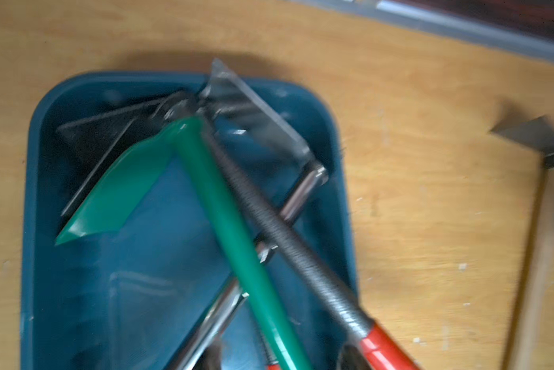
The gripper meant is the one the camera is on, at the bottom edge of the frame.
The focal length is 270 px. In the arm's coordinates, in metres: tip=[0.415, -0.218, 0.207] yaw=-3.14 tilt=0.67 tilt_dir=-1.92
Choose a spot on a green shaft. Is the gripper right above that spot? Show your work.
Green shaft: at (214, 195)
Going straight down, the gripper lands at: (232, 298)
Error right in the image ≈ -0.017 m
Error up in the image ≈ 0.073 m
Image right, in the arm's axes = (cos(yaw), sin(yaw)) = (cos(-3.14), sin(-3.14)) = (-1.000, -0.002)
Image up, in the arm's axes = (-sin(yaw), cos(yaw)) = (0.002, -1.000)
Move = error right × image right + error up × image up = -0.017 × (-1.000, -0.002) + 0.073 × (0.002, -1.000) = (0.017, -0.073) m
Goal = tip + move = (0.415, -0.218) + (0.017, -0.073) = (0.432, -0.291) m
Length of the move = √(0.017² + (-0.073)²) = 0.075 m
Lined up (within 0.02 m)? 0.075 ≥ 0.02, so no
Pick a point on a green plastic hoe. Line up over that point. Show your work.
Green plastic hoe: at (130, 177)
Going straight down, the gripper lands at: (232, 298)
Error right in the image ≈ -0.083 m
Error up in the image ≈ 0.090 m
Image right, in the arm's axes = (cos(yaw), sin(yaw)) = (cos(-3.14), sin(-3.14)) = (-1.000, -0.002)
Image up, in the arm's axes = (-sin(yaw), cos(yaw)) = (0.002, -1.000)
Move = error right × image right + error up × image up = -0.083 × (-1.000, -0.002) + 0.090 × (0.002, -1.000) = (0.083, -0.090) m
Goal = tip + move = (0.415, -0.218) + (0.083, -0.090) = (0.498, -0.308) m
Length of the move = √(0.083² + (-0.090)²) = 0.122 m
Lined up before the move (within 0.02 m)? 0.122 ≥ 0.02, so no
